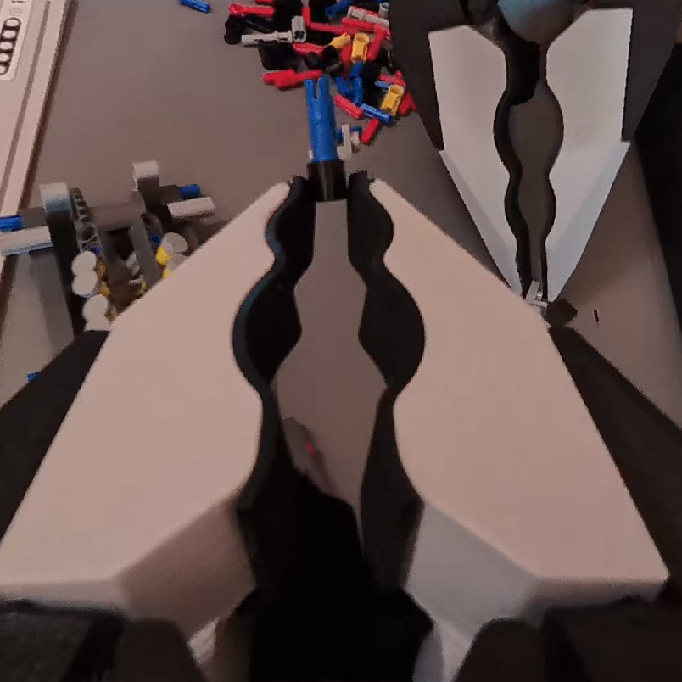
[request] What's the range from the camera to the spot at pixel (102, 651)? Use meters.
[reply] 0.064 m
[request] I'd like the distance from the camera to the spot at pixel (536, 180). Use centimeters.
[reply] 29.7 cm
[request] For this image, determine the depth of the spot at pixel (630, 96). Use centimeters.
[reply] 20.7 cm
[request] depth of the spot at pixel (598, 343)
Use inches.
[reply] 10.2 in
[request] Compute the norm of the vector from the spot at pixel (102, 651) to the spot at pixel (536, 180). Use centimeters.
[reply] 27.6 cm
